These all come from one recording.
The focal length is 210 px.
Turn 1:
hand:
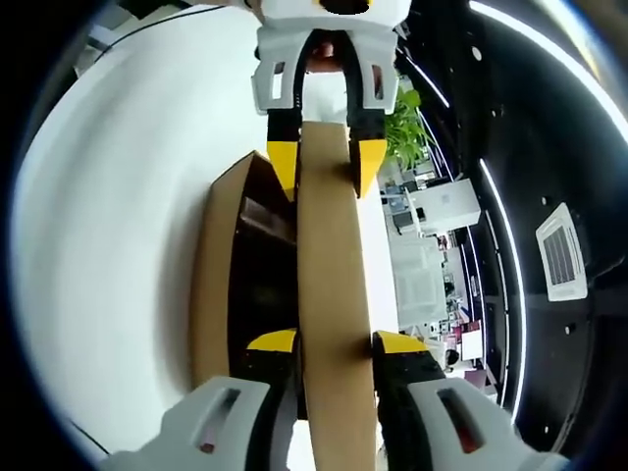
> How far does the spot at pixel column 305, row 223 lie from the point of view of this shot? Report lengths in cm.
13.0 cm
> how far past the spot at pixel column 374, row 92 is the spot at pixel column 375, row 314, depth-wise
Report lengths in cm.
58.1 cm
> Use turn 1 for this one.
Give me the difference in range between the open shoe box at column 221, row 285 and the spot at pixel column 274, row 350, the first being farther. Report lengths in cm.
7.6 cm
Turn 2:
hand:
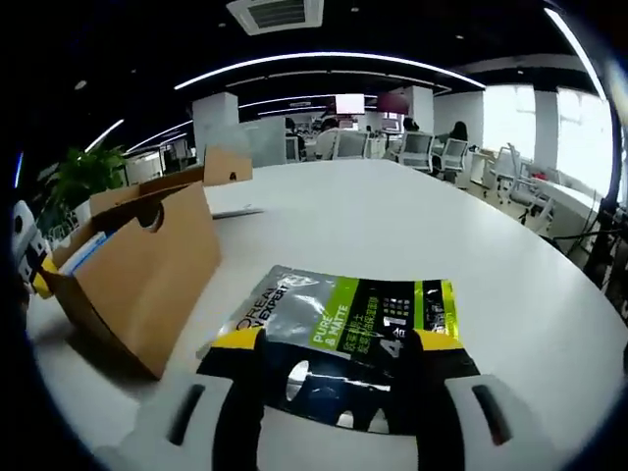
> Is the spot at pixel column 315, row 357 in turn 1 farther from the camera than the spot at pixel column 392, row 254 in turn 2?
No
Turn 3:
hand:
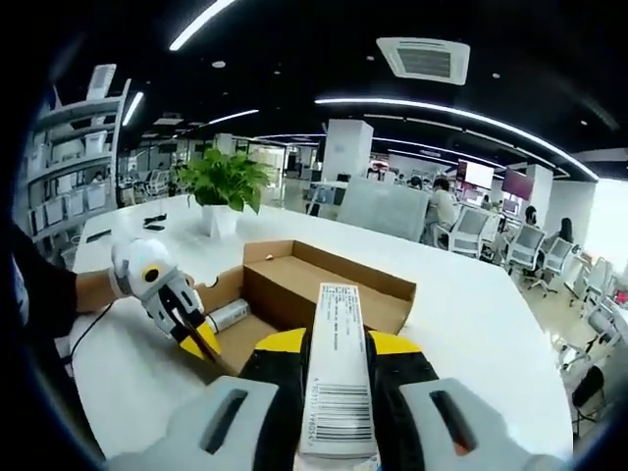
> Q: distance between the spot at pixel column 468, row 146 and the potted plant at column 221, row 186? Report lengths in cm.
576.4 cm
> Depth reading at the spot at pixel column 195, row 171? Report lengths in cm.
58.6 cm
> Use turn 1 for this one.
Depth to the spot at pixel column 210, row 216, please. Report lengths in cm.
21.9 cm
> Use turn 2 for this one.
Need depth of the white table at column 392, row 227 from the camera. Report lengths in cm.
26.4 cm
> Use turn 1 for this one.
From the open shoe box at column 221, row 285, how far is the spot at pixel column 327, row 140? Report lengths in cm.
15.5 cm
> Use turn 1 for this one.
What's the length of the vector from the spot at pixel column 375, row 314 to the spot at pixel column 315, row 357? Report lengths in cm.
65.7 cm
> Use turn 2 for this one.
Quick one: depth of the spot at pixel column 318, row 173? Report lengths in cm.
59.4 cm
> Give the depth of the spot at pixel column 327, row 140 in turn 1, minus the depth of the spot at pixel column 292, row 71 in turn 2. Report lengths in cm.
-337.7 cm
